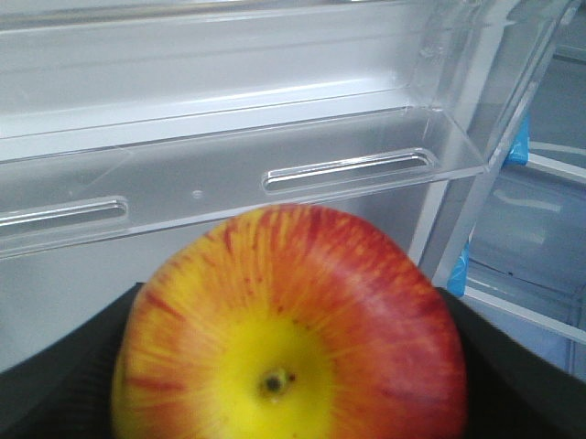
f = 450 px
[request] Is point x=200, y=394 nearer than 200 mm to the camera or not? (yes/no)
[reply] yes
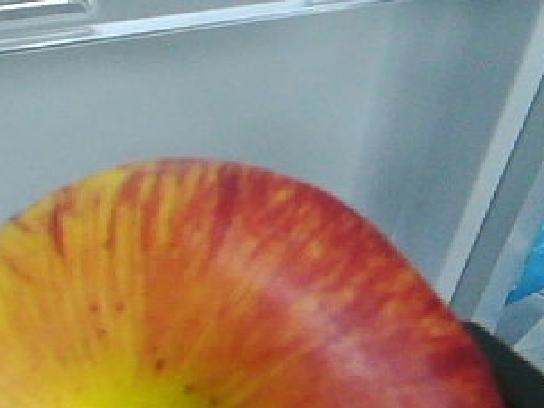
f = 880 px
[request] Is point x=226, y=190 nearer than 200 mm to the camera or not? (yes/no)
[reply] yes
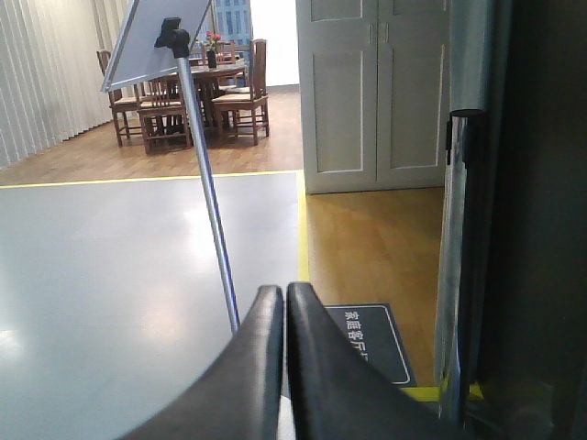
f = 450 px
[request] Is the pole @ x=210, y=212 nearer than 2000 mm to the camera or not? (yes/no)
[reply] yes
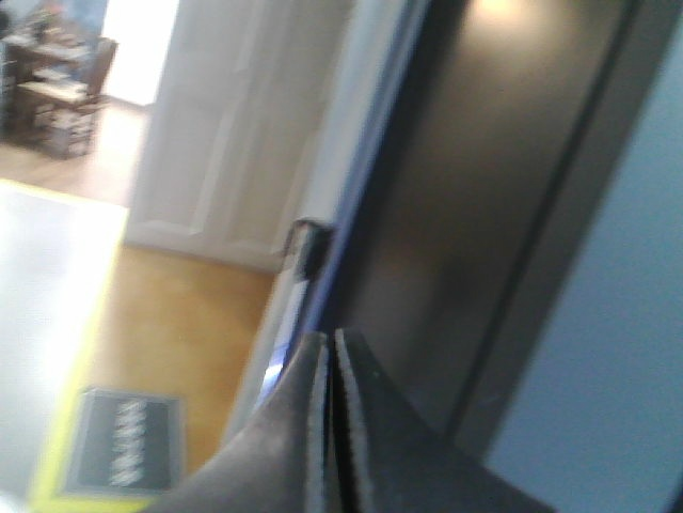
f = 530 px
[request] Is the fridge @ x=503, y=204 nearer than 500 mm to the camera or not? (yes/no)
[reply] no
